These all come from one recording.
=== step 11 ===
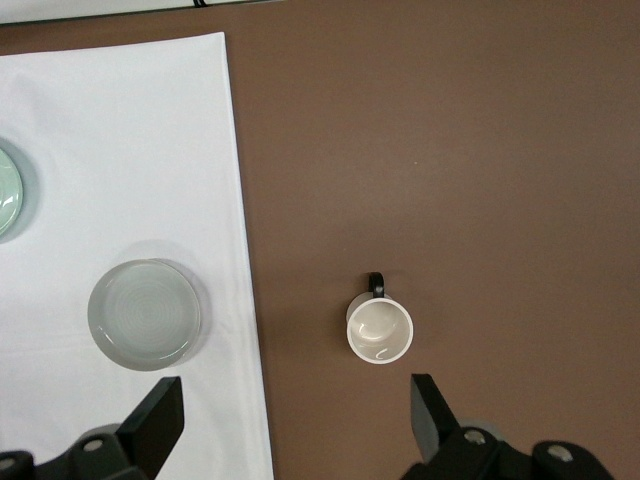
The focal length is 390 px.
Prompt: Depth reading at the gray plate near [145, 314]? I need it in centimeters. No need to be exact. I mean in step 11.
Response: 63

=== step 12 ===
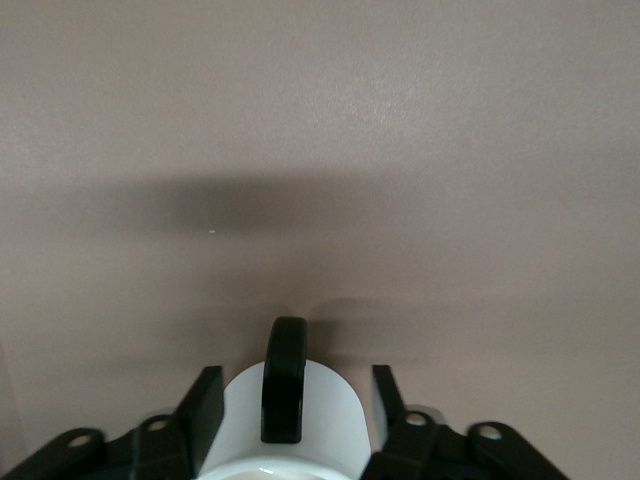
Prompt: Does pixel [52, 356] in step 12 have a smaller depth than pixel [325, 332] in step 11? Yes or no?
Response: Yes

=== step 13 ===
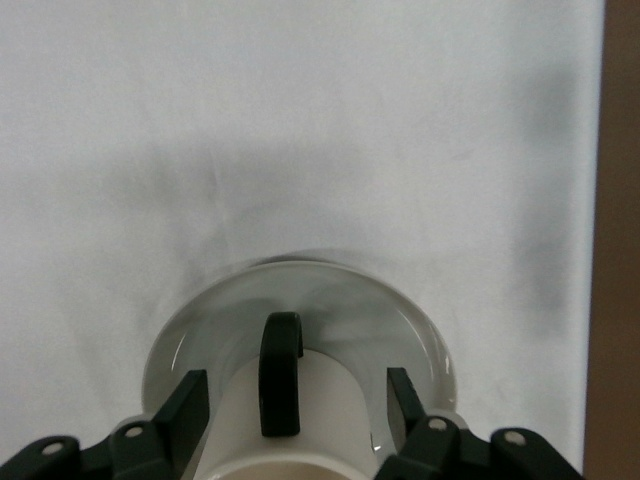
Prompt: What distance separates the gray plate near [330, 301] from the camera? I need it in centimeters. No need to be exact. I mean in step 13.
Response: 22

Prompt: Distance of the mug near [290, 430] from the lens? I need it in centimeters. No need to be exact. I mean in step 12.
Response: 14

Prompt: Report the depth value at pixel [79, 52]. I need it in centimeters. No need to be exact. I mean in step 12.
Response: 19

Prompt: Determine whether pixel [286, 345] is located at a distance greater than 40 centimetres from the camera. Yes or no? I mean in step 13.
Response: No

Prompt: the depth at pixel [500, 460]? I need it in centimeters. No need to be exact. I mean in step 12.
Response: 9

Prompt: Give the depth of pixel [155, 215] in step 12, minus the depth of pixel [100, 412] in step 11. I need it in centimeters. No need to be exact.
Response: -44

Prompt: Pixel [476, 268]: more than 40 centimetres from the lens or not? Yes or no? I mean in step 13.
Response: No

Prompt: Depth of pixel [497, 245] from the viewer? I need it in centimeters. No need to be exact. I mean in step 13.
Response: 22

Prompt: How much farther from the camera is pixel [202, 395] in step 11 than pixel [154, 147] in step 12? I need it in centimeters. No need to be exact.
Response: 45

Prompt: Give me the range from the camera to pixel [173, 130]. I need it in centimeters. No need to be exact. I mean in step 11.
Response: 62

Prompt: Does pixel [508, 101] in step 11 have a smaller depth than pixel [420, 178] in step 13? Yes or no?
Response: No

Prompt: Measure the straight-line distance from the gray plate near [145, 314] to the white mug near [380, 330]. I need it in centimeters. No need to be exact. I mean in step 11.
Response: 38

